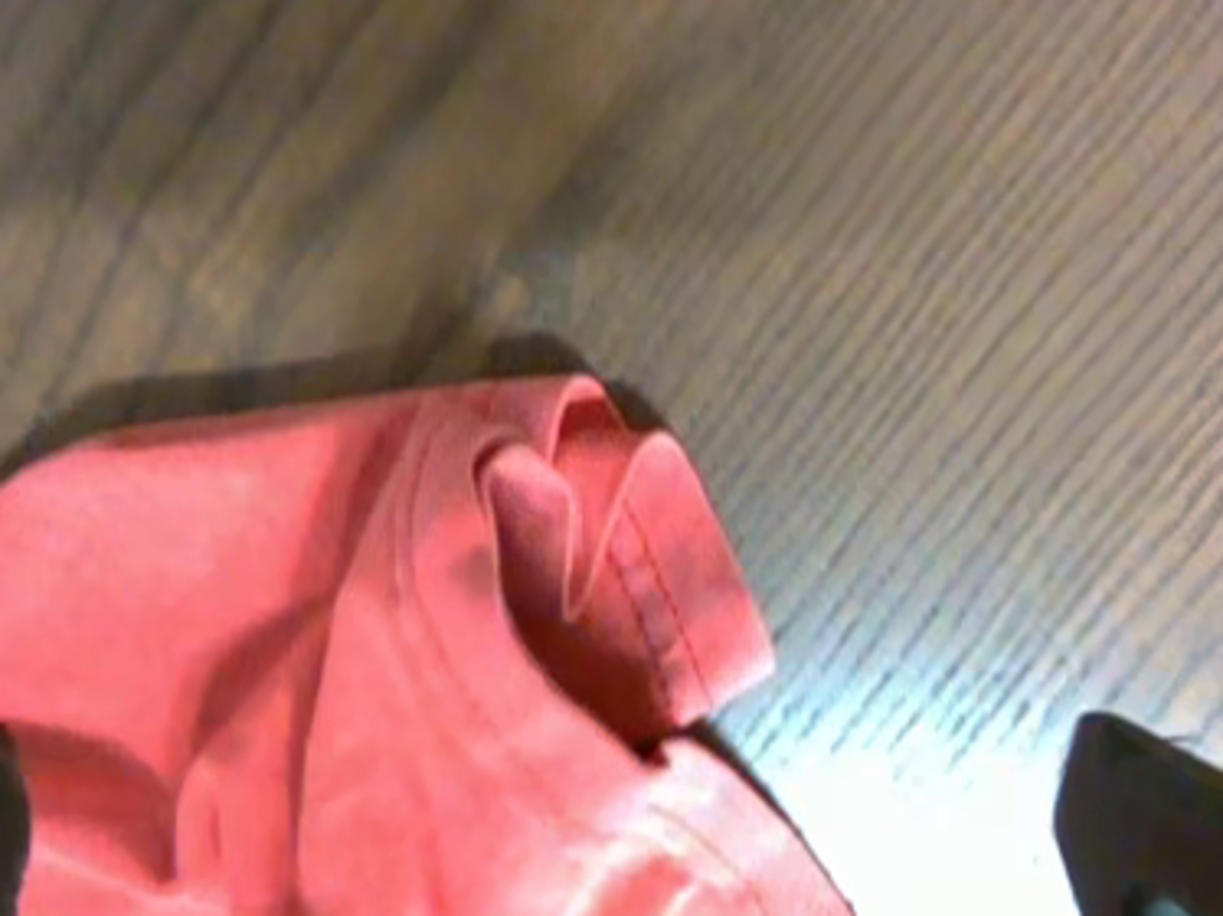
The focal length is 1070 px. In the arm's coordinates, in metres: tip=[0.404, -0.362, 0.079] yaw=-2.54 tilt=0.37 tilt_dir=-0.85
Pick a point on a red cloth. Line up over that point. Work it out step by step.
Red cloth: at (341, 633)
Spot straight below the gripper: (556, 598)
Gap right in the picture ≈ -0.035 m
Gap up in the picture ≈ -0.007 m
Picture right, in the arm's axes = (cos(yaw), sin(yaw)) = (cos(-2.54), sin(-2.54)) = (-0.824, -0.566)
Picture up, in the arm's axes = (-sin(yaw), cos(yaw)) = (0.566, -0.824)
Move = gap right × picture right + gap up × picture up = -0.035 × (-0.824, -0.566) + (-0.007) × (0.566, -0.824) = (0.025, 0.026) m
New position = tip + move = (0.404, -0.362) + (0.025, 0.026) = (0.429, -0.336) m
Length of the move = √(0.025² + 0.026²) = 0.036 m
Already lined up (within 0.02 m)? 0.036 ≥ 0.02, so no
